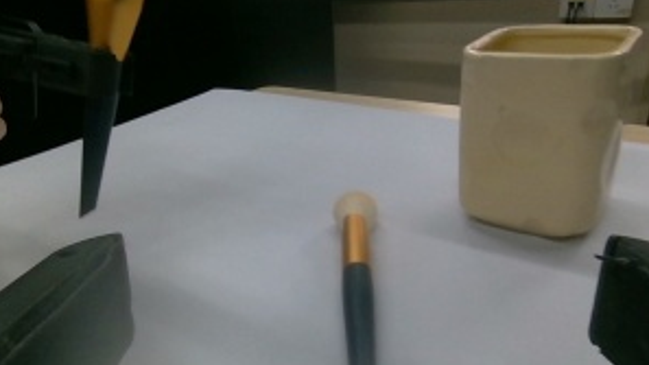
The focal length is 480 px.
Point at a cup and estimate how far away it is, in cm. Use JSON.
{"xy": [543, 125], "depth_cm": 25.0}
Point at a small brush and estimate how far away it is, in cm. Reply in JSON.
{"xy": [357, 285], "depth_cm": 24.5}
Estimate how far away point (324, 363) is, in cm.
22.1
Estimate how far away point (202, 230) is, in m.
0.346
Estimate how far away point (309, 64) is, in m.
1.438
